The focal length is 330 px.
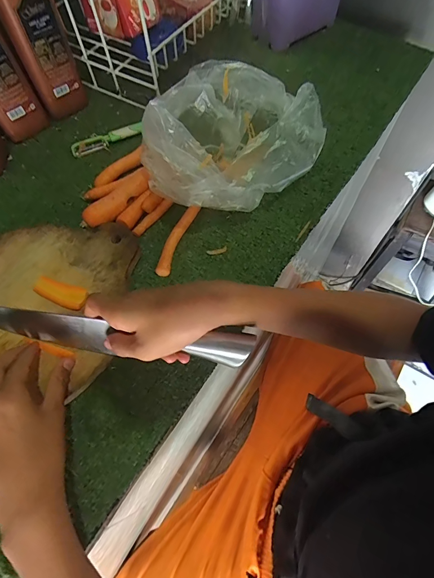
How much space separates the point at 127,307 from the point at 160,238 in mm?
179

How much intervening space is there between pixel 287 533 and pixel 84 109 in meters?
0.688

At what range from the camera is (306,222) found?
45.5cm

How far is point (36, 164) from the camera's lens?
0.514 metres

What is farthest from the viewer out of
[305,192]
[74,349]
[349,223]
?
[349,223]

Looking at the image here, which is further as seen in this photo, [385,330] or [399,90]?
[399,90]

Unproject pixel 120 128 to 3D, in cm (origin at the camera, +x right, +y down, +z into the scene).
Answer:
(-15.5, -26.0, 53.9)

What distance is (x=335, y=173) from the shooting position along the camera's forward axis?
495mm

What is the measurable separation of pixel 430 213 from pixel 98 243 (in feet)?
3.587

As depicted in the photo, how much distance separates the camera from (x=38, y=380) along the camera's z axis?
350 millimetres

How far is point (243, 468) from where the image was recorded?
1.805 feet

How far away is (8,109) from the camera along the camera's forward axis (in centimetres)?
49.7

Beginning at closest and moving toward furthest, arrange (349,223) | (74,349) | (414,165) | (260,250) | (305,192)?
(74,349), (260,250), (305,192), (414,165), (349,223)

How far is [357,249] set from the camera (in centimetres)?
127.1

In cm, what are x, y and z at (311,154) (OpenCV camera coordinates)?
(12.2, -17.4, 43.2)

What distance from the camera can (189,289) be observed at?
0.938 ft

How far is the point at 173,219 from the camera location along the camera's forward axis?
1.508 feet

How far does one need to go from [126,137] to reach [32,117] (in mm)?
147

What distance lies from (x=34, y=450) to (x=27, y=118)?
1.617ft

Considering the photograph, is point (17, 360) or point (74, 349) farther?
point (74, 349)

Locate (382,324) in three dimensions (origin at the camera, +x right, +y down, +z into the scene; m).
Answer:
(0.161, 0.034, 0.325)

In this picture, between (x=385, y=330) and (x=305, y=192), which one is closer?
(x=385, y=330)

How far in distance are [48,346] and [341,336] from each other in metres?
0.305
